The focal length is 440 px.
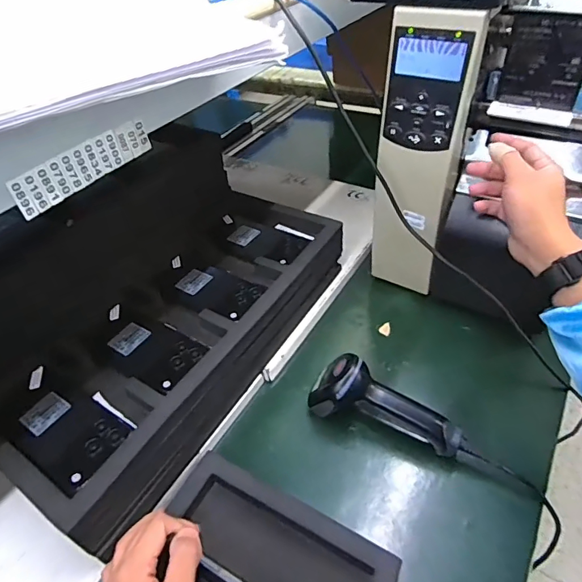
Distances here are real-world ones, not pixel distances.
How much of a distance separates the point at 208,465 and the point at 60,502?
14.5 centimetres

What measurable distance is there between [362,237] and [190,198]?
0.29m

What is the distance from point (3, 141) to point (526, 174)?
465 mm

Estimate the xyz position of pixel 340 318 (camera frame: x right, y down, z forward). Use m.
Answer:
(0.075, 0.042, 0.677)

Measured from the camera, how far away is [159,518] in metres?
0.39

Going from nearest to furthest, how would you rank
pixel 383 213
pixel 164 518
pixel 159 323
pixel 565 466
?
pixel 164 518 < pixel 159 323 < pixel 383 213 < pixel 565 466

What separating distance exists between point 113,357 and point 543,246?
477mm

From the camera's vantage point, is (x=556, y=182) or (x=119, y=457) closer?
(x=119, y=457)

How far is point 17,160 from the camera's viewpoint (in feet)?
0.93

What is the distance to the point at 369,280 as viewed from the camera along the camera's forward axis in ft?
2.33

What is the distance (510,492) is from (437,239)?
304 mm

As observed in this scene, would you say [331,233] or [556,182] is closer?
[556,182]

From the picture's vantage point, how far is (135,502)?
17.09 inches

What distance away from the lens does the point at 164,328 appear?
0.53 meters

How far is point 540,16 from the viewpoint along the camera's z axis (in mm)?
440

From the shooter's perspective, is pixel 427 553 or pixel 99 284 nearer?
pixel 427 553

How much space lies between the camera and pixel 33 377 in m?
0.49

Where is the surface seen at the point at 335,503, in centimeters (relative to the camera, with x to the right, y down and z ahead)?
(4.6, 22.3, 47.8)

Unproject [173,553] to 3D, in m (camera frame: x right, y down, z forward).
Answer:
(-0.095, 0.210, 0.363)

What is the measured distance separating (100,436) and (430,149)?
47.0cm

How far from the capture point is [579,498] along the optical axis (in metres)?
1.12

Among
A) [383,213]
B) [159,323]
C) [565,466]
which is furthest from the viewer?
[565,466]

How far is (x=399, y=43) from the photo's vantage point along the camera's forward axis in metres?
0.47
